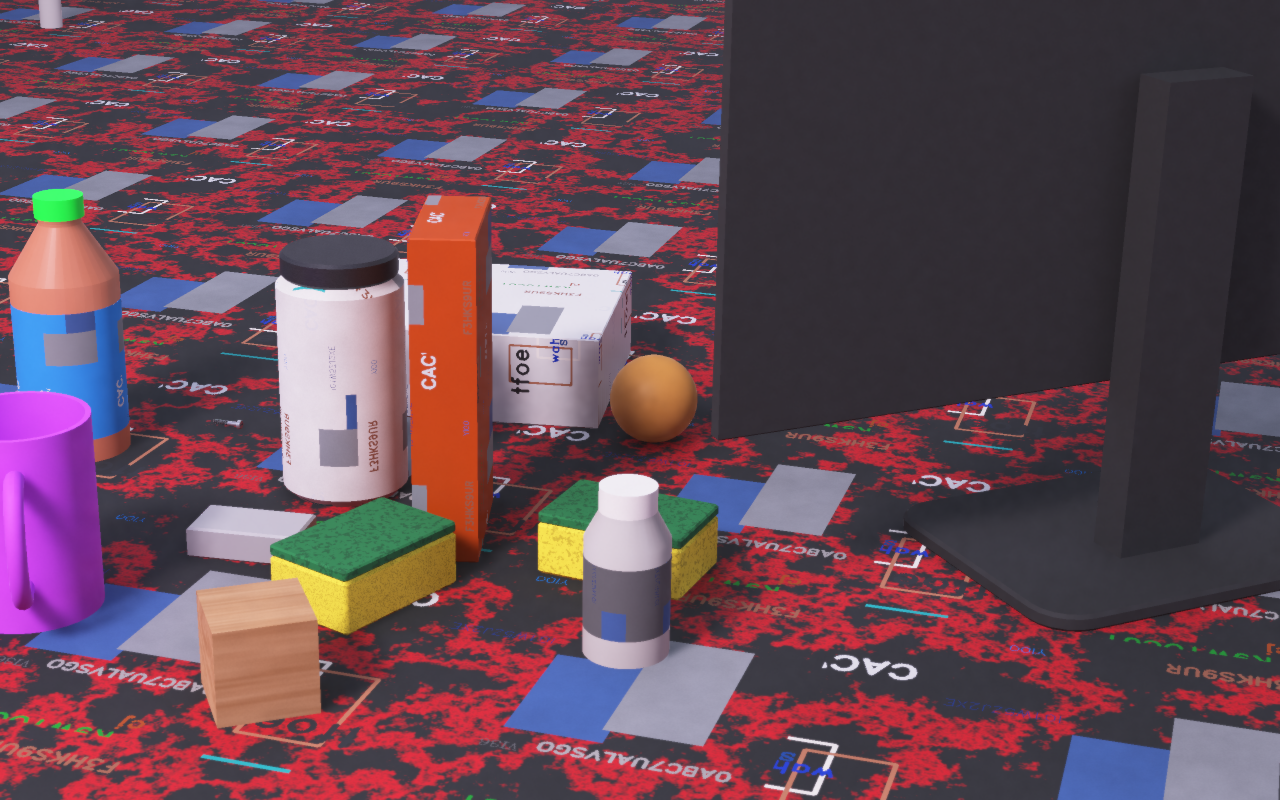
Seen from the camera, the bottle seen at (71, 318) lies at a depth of 1.288 m.
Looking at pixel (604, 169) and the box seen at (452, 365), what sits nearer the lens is the box seen at (452, 365).
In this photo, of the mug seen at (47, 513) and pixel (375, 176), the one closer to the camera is the mug seen at (47, 513).
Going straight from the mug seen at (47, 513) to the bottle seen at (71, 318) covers 0.236 m.
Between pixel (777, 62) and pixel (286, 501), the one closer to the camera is pixel (777, 62).
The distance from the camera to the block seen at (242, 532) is 1.181 m.
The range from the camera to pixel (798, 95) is 1.035 m.
